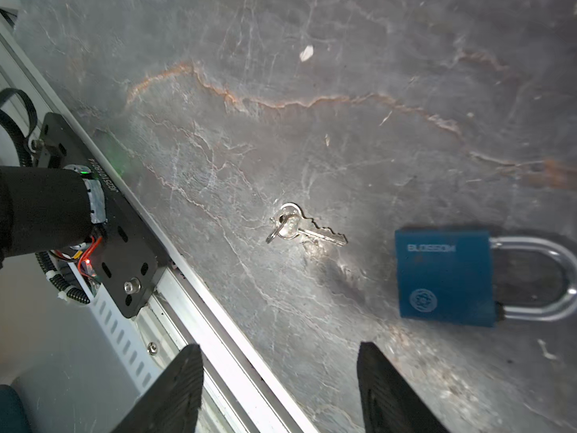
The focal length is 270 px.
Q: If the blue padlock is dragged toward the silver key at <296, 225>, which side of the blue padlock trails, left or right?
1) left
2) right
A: 2
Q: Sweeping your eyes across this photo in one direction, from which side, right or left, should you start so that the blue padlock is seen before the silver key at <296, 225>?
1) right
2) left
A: 1
